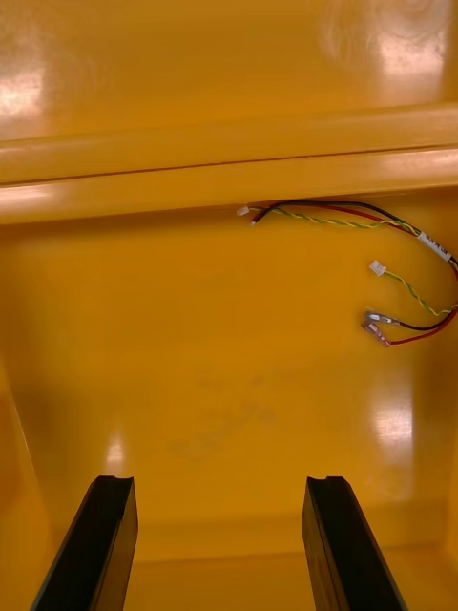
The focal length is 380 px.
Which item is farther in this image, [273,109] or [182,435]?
[182,435]

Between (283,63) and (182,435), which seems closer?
(283,63)

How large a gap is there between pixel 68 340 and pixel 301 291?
0.149 meters

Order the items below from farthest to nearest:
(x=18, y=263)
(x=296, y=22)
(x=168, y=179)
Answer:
(x=18, y=263)
(x=296, y=22)
(x=168, y=179)

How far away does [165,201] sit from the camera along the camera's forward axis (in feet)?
0.495

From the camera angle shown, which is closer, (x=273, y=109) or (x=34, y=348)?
(x=273, y=109)

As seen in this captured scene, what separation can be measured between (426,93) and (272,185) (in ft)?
0.395

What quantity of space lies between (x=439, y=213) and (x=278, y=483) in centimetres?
21.1

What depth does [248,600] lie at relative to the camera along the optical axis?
0.271 meters

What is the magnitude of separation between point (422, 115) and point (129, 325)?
0.184 m

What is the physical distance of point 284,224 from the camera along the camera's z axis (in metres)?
0.218

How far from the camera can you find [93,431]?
259mm

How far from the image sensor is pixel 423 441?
0.871 ft

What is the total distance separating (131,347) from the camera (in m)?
0.240

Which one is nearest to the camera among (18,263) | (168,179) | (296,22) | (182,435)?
(168,179)

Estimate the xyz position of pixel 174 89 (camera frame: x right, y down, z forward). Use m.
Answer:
(-0.024, -0.112, 0.195)

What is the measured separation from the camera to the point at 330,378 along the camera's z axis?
0.815ft

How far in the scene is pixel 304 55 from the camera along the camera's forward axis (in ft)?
0.627

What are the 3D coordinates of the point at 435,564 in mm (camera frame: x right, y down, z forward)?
(163, 197, 283)

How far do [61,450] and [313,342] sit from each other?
19.0cm

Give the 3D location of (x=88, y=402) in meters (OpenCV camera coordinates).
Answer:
(-0.089, 0.065, 0.252)

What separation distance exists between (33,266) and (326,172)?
0.173 metres

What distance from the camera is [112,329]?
23.6 centimetres
